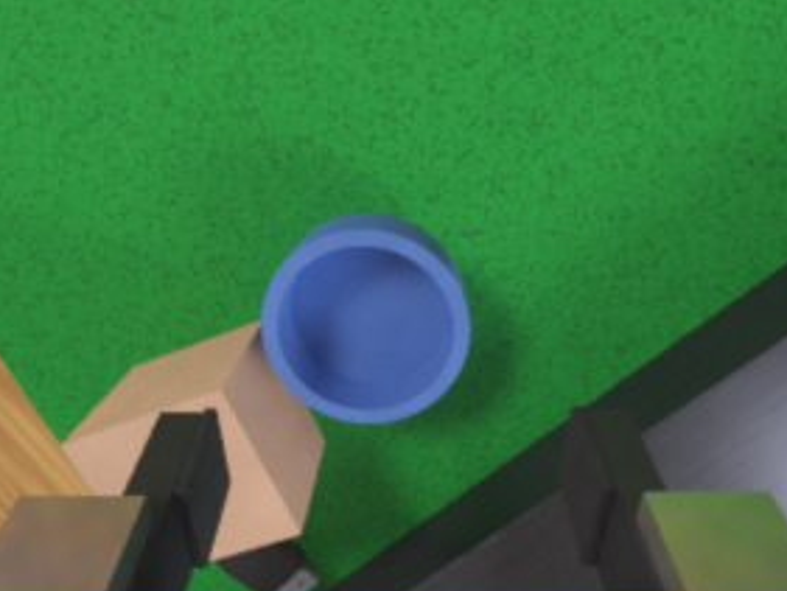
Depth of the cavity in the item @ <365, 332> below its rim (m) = 0.017
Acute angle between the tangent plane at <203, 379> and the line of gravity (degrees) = 0
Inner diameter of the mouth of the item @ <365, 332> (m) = 0.047
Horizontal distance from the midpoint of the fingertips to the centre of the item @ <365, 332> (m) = 0.011
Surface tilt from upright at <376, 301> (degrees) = 90
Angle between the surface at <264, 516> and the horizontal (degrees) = 0
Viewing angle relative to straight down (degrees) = 20
